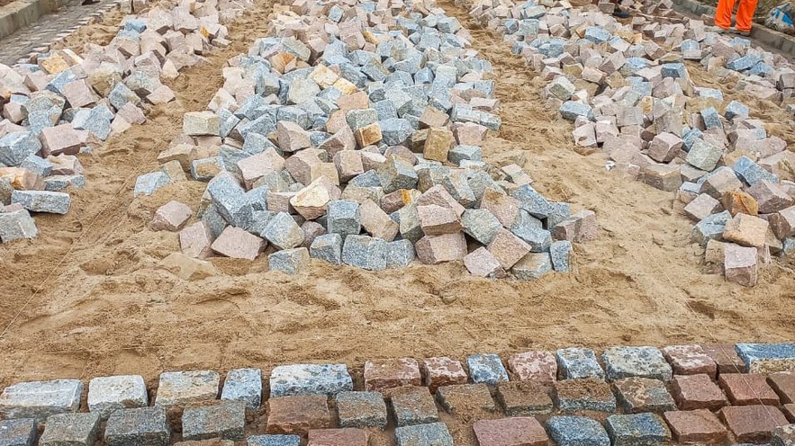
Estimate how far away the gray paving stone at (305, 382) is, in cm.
280.5
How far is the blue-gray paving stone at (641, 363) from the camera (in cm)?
300.4
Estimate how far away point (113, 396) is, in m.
2.670
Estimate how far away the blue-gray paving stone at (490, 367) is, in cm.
292.4
